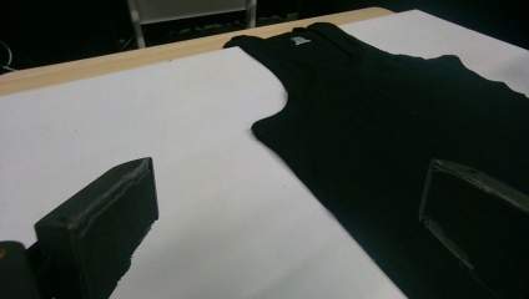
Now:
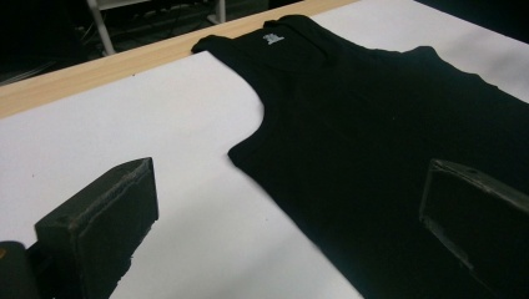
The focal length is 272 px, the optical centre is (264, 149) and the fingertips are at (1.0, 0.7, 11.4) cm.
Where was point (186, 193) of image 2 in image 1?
[210, 157]
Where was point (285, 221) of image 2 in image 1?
[301, 189]
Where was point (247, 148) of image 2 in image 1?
[269, 124]
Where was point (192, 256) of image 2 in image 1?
[211, 209]
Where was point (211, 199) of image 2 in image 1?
[232, 165]
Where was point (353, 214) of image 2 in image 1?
[369, 190]
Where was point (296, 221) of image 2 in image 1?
[312, 190]
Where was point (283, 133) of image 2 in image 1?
[305, 116]
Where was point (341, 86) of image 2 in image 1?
[363, 82]
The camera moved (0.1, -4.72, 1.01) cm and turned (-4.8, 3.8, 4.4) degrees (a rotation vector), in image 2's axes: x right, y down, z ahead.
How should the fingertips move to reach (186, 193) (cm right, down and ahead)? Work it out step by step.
Match in image 1: (210, 157)
Lens distortion: small
Corrected for the turn = (210, 157) rotated by (4.8, -3.8, -4.4) degrees = (191, 139)
Shift in y = 139 - 193 = -54 px
Pixels from centre = 139 - 149 = -10 px
Depth = (focal length * move down - pixels from centre * move ahead) / shift = (272 * (-4.72) - (-10) * 1.01) / (-54) = (-1283.84 - (-10.1)) / (-54) = -1273.74 / (-54) = 23.6 cm
Right of the camera = (x - centre x) * depth / focal length = (186 - 264) * 23.6 / 272 = -6.8 cm
Down from the camera = (y - centre y) * depth / focal length = (193 - 149) * 23.6 / 272 = 3.8 cm
From the fingertips = (right, down, depth) - fingertips = (-6.8, 3.8, 23.6) - (1.0, 0.7, 11.4) = (-7.8, 3.1, 12.2) cm
Would the fingertips close on that exact spot? no
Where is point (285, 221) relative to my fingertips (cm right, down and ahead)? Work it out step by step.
Match in image 1: (301, 189)
Lens distortion: small
Corrected for the turn = (301, 189) rotated by (4.8, -3.8, -4.4) degrees = (285, 164)
Shift in y = 164 - 221 = -57 px
Pixels from centre = 164 - 149 = 15 px
Depth = (focal length * move down - pixels from centre * move ahead) / shift = (272 * (-4.72) - 15 * 1.01) / (-57) = (-1283.84 - 15.15) / (-57) = -1298.99 / (-57) = 22.8 cm
Right of the camera = (x - centre x) * depth / focal length = (285 - 264) * 22.8 / 272 = 1.8 cm
Down from the camera = (y - centre y) * depth / focal length = (221 - 149) * 22.8 / 272 = 6.0 cm
From the fingertips = (right, down, depth) - fingertips = (1.8, 6.0, 22.8) - (1.0, 0.7, 11.4) = (0.8, 5.3, 11.4) cm
Would the fingertips close on that exact spot? no
